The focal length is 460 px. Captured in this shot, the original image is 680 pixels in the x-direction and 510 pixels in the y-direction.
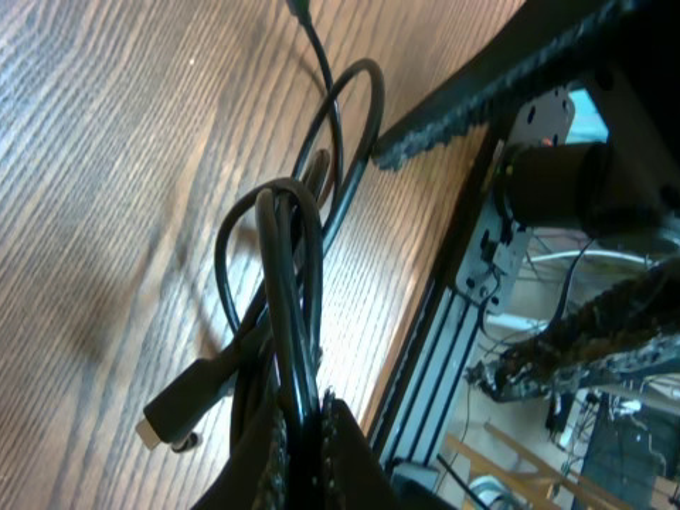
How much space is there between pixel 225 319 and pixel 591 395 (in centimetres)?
246.1

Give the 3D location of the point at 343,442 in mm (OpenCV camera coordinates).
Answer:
(0, 29, 72)

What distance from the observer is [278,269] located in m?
0.099

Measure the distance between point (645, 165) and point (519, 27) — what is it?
0.068m

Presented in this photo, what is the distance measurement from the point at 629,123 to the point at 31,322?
24.9cm

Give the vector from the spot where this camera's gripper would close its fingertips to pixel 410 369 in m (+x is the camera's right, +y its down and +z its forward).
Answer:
(0.058, 0.050, 0.246)

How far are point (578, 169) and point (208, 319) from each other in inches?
9.99

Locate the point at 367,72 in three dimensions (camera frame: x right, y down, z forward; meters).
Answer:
(0.018, -0.122, 0.310)

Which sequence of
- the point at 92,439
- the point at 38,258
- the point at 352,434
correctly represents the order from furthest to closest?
1. the point at 92,439
2. the point at 38,258
3. the point at 352,434

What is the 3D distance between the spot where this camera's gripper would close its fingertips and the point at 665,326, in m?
0.076

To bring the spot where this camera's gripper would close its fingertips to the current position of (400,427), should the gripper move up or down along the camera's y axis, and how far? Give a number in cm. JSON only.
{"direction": "down", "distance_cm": 9.2}

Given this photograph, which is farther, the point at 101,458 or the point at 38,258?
the point at 101,458

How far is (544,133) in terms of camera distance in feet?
1.279

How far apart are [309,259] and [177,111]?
0.560 ft

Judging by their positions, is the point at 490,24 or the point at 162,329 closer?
the point at 162,329

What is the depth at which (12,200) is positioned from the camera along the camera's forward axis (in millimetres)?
198

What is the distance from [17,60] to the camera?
19.4cm

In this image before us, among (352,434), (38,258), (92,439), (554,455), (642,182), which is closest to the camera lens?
(352,434)

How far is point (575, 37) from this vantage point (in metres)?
0.106

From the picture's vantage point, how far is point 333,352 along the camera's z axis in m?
0.317

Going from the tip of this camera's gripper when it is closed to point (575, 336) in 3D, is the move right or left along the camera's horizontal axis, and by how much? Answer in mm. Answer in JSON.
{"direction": "right", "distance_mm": 63}

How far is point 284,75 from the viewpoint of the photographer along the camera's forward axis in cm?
27.4

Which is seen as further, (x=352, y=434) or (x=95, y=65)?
(x=95, y=65)

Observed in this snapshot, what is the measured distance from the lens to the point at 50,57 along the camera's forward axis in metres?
0.202

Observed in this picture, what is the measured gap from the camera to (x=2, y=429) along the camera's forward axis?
203 millimetres

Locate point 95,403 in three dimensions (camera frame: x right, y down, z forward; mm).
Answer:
(-125, 76, 227)

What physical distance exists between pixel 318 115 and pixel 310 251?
0.661ft
